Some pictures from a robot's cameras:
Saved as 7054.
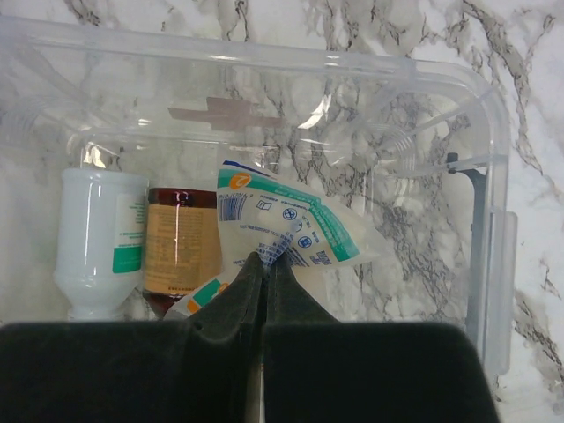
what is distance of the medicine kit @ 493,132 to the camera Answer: Looks like 134 mm.
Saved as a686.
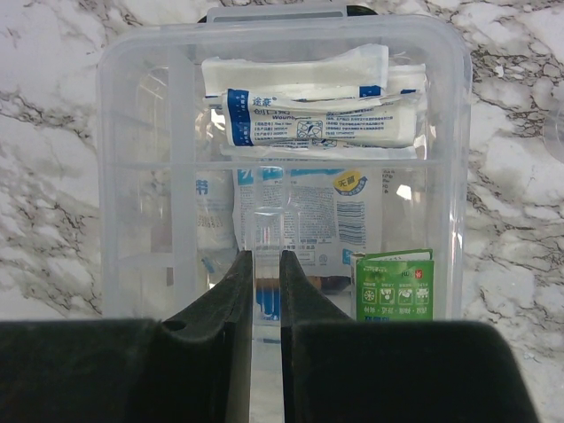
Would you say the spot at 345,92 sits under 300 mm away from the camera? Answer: Yes.
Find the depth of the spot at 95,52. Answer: It's 287 mm away.
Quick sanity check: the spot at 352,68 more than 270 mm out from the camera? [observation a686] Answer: No.
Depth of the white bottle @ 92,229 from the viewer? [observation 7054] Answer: It's roughly 184 mm from the lens.
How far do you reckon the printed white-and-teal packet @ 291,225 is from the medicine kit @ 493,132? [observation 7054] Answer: It's about 87 mm.
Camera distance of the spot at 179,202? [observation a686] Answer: The depth is 158 mm.
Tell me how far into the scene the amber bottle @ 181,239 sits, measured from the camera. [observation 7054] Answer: Roughly 190 mm.
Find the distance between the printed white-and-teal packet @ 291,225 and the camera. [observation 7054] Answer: Close to 133 mm.
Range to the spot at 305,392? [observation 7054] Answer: 30 mm from the camera.
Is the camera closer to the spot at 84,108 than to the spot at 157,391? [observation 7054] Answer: No.
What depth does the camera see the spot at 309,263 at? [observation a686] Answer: 179 mm, roughly.
